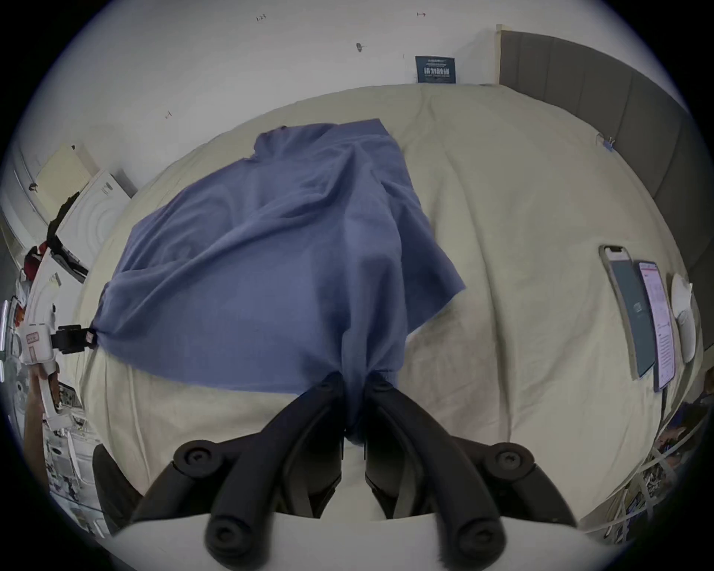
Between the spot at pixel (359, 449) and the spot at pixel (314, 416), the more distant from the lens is the spot at pixel (359, 449).
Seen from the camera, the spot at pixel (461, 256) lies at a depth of 14.7 centimeters.
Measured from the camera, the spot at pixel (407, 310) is 13.7 centimeters away.
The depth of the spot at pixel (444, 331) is 12.5 centimeters.
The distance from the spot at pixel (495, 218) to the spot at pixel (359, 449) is 20.6 centimeters.
